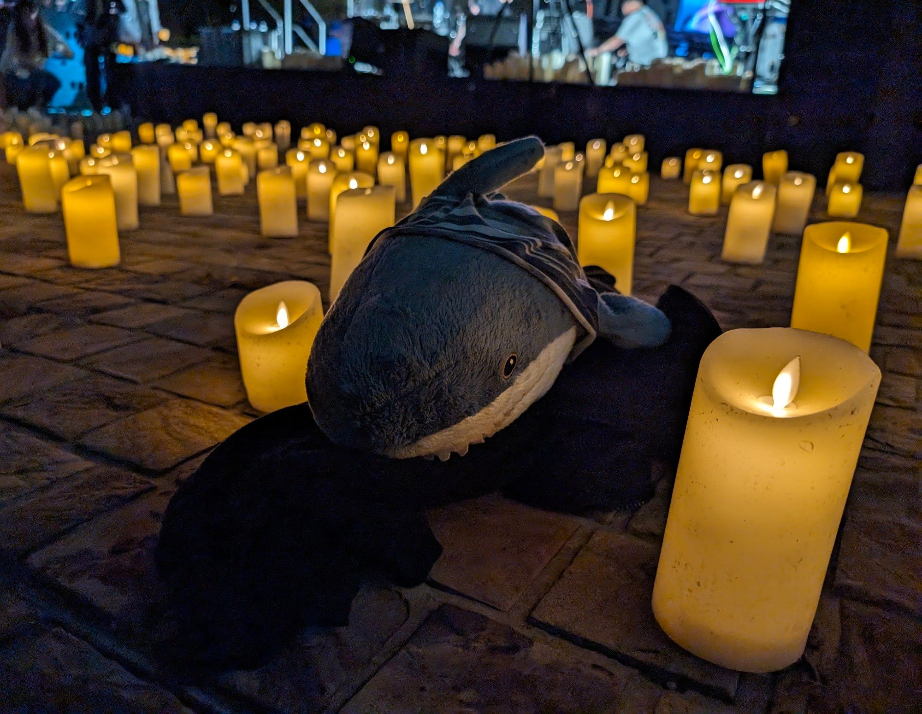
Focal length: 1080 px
the surface at 432,373 ↔ the flameless led candle located at 760,493 distance: 0.154 metres.
the surface at 381,361 camera distance: 0.489 metres.
real distance the black fabric cloth located at 372,507 to the surface at 466,357: 0.092 metres.
spatial distance the surface at 548,592 to the surface at 381,361: 0.145 metres.
